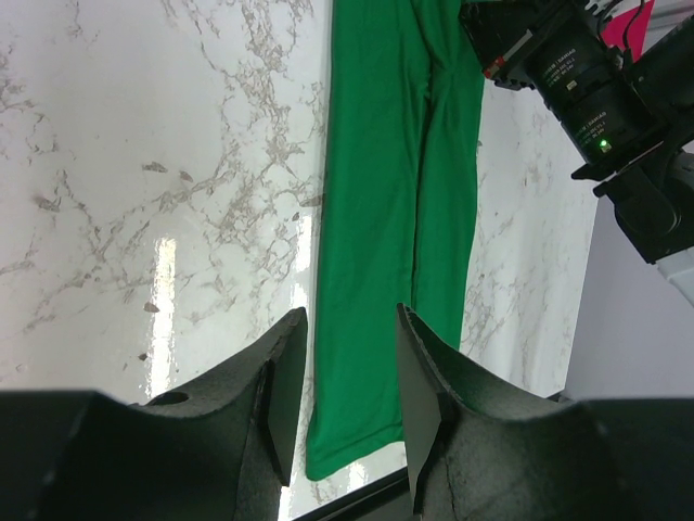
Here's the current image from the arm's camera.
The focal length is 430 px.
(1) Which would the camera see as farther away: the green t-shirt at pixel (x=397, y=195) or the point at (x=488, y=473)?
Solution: The green t-shirt at pixel (x=397, y=195).
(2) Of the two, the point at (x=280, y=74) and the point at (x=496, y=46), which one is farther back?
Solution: The point at (x=496, y=46).
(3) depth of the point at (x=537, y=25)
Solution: 34.7cm.
